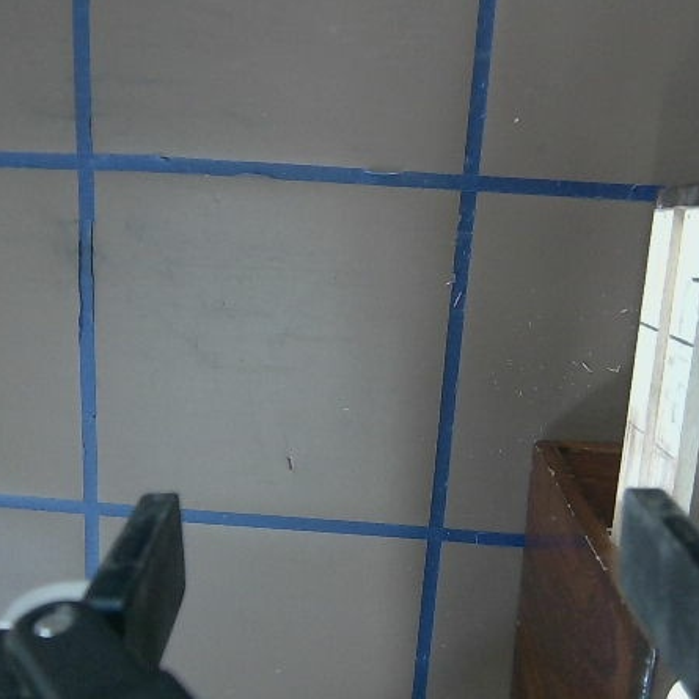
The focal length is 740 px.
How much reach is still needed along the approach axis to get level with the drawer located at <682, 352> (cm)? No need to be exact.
15 cm
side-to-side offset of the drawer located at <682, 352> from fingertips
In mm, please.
123 mm to the right
